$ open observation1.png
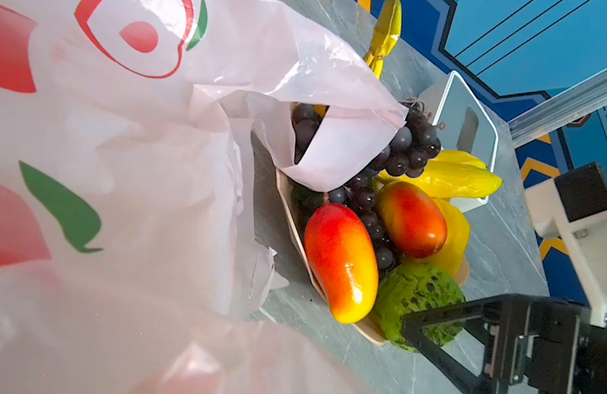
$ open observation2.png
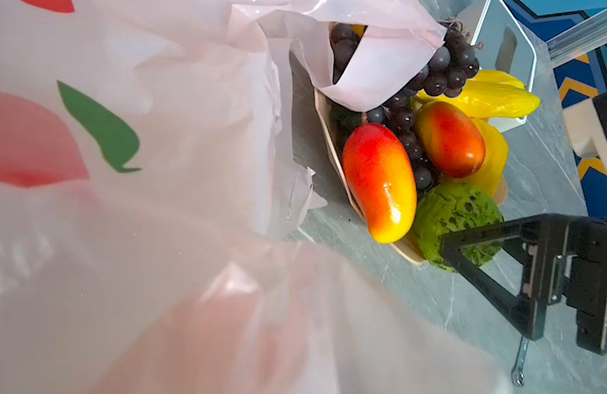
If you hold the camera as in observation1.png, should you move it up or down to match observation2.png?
down
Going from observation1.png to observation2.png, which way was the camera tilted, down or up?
down
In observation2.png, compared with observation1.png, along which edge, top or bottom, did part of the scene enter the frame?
bottom
